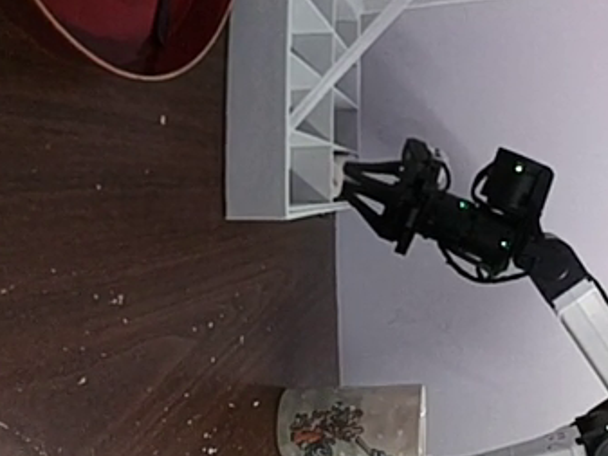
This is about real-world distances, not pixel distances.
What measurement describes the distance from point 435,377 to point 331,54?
0.548 meters

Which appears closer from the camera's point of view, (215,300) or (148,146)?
(148,146)

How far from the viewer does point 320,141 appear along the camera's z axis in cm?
55.5

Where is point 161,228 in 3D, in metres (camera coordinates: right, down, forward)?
(-0.085, 0.001, 0.358)

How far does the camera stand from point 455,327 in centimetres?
90.3

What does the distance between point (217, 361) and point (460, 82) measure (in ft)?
1.990

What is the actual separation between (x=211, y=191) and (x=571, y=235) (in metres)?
0.621

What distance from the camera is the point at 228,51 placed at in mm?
450

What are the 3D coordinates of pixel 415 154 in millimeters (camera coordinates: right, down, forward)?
(133, -88, 710)

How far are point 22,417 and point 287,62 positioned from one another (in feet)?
1.016

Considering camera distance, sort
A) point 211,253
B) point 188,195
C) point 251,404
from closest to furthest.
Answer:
1. point 188,195
2. point 211,253
3. point 251,404

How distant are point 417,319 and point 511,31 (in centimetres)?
46.4

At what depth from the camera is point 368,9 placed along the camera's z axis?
76.0 cm

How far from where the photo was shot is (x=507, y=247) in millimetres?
638

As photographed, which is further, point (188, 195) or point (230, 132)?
point (230, 132)

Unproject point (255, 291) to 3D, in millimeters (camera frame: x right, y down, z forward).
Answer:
(-43, 54, 525)

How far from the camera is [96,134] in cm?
28.7

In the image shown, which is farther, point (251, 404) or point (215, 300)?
point (251, 404)

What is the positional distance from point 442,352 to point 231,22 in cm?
64.0

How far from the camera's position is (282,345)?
0.606 meters

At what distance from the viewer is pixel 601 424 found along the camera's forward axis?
24.78 inches

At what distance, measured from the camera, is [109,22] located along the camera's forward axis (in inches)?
11.39

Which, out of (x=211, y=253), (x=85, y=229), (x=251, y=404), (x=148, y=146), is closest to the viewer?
(x=85, y=229)
